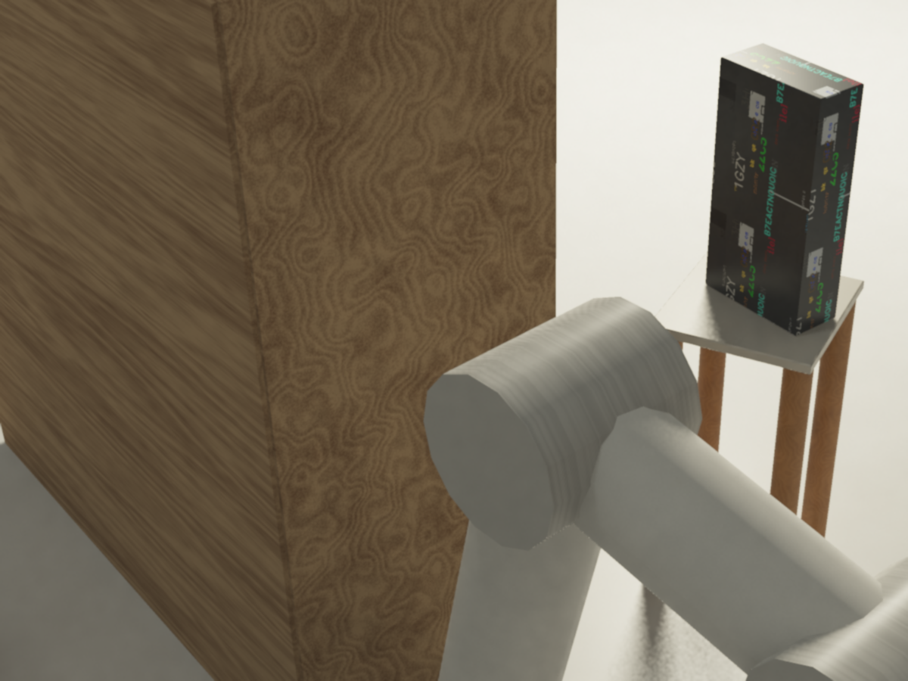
The overall length of the box at pixel column 782, row 185 works out to 181 mm.
The width of the box at pixel column 782, row 185 is 97 mm.
The box at pixel column 782, row 185 sits 982 mm from the camera.
